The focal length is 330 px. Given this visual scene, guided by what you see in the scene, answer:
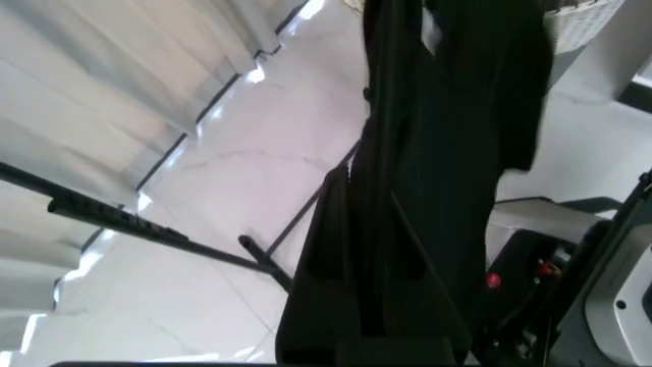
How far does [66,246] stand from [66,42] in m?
0.788

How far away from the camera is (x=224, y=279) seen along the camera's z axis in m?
1.182

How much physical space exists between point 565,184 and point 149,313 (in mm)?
1444

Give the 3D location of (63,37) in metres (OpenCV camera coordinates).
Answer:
(-0.767, -0.435, 0.966)

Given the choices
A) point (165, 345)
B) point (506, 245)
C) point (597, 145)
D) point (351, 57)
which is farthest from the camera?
point (351, 57)

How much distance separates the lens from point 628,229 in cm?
32.3

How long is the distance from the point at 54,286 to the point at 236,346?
33.00 inches

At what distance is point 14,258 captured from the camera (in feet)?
3.767

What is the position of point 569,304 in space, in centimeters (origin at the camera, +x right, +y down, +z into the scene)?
(24.2, 11.8, 32.1)

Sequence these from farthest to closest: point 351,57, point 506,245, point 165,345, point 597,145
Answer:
point 351,57 → point 165,345 → point 597,145 → point 506,245

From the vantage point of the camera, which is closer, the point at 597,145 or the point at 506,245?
the point at 506,245

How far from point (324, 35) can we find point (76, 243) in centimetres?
135.5

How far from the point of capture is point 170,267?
4.157ft

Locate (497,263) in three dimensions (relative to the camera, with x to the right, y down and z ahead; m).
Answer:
(0.376, 0.171, 0.711)

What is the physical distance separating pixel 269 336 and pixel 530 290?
757 mm

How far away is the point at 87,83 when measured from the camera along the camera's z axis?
43.03 inches

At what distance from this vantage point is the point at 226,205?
1.302 metres

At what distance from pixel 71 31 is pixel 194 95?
19.08 inches

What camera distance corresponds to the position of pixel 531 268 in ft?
2.400

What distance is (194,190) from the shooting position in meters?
1.373

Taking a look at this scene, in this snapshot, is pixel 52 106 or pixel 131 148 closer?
pixel 52 106

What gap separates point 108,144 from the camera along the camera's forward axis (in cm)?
124.9
